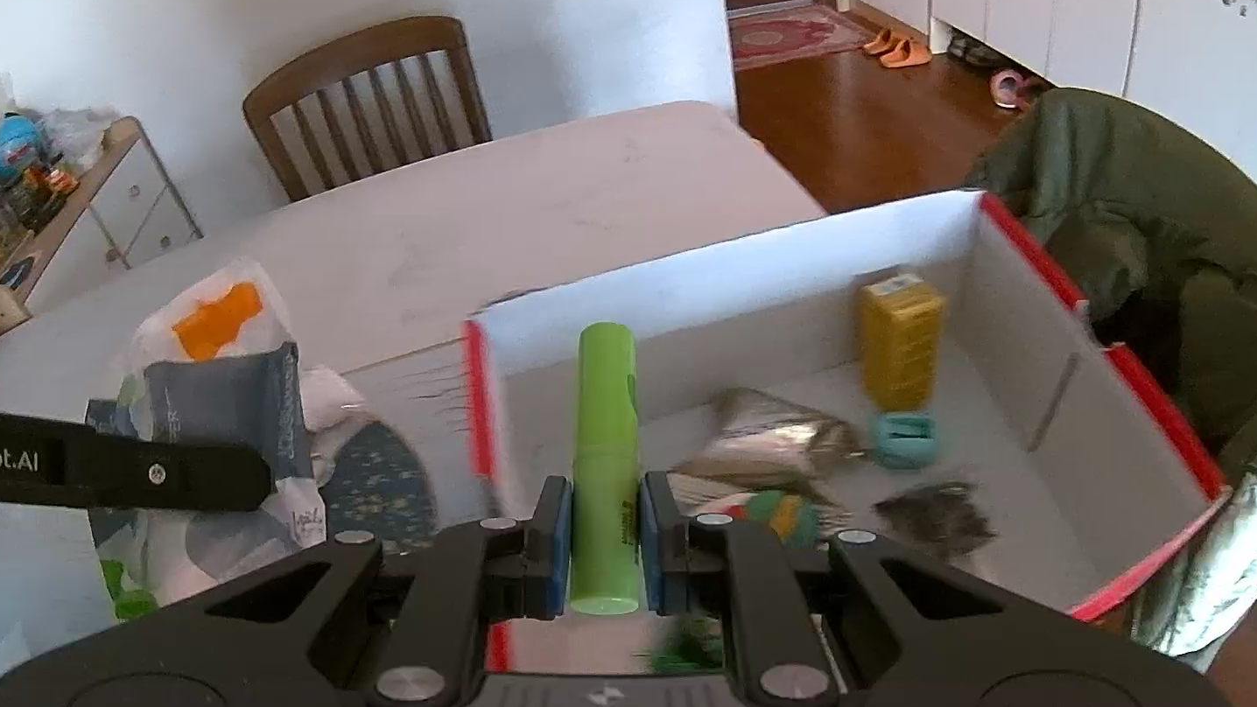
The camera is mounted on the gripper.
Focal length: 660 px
If the lime-green plastic tube and the teal clip swapped places, which one would move rightward in the picture, the teal clip or the lime-green plastic tube? the lime-green plastic tube
To put the teal clip dead centre, is aiming the camera a bit more to the right the correct fix? yes
Would a depth camera at this viewpoint give the teal clip a greater depth reading than the lime-green plastic tube? yes
With fake shallow focus locked on the nearest part of the scene, which of the silvery foil pouch or the lime-green plastic tube would look crisper? the lime-green plastic tube
